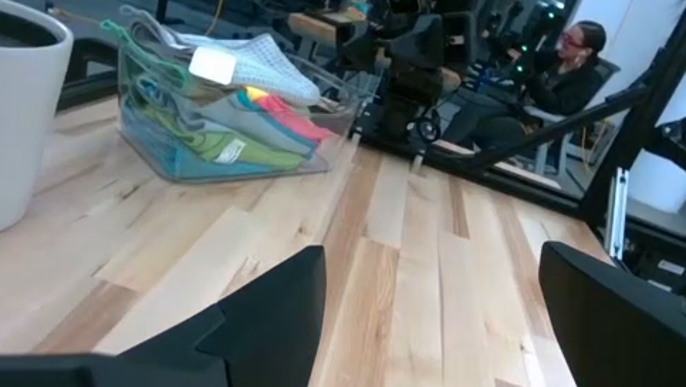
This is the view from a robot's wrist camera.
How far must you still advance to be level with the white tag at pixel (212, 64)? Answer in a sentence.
The fingertips would draw level with the white tag at pixel (212, 64) after a forward move of 12.8 in.
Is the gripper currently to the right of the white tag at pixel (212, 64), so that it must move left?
yes
